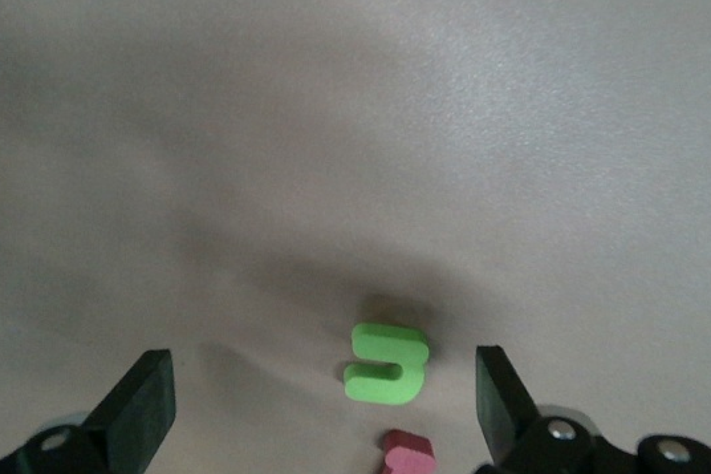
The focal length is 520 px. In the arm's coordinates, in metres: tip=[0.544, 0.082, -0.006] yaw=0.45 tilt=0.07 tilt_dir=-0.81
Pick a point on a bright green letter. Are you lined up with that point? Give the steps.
Bright green letter: at (387, 356)
Spot straight below the gripper: (325, 352)
Gap right in the image ≈ 0.020 m
Gap up in the image ≈ 0.002 m
Image right, in the arm's axes = (cos(yaw), sin(yaw)) = (cos(0.45), sin(0.45)) = (0.900, 0.435)
Image up, in the arm's axes = (-sin(yaw), cos(yaw)) = (-0.435, 0.900)
Move = gap right * image right + gap up * image up = 0.020 * (0.900, 0.435) + 0.002 * (-0.435, 0.900) = (0.017, 0.010) m
Target = tip + move = (0.544, 0.082) + (0.017, 0.010) = (0.561, 0.092) m
Length of the move = sqrt(0.017^2 + 0.010^2) = 0.01972 m
Lined up (within 0.02 m)? 0.01972 < 0.02, so yes
